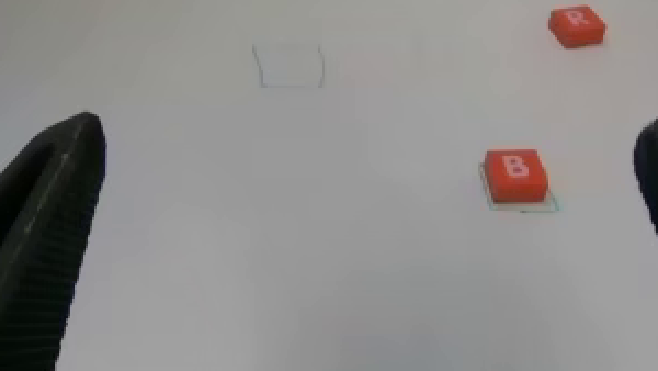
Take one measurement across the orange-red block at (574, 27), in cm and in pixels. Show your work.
Physical size ≈ 3.8 cm
Endpoints: (549, 27), (604, 27)
Apparent size = 604 - 549 = 55 px
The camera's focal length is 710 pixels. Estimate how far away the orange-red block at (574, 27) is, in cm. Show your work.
Distance = focal length × physical size / apparent size = 710 × 3.8 / 55 = 49.1 cm
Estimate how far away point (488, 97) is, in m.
0.478
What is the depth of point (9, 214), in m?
0.100
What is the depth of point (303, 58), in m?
0.512
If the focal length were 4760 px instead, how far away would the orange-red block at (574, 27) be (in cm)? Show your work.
Distance = focal length × physical size / apparent size = 4760 × 3.8 / 55 = 328.9 cm
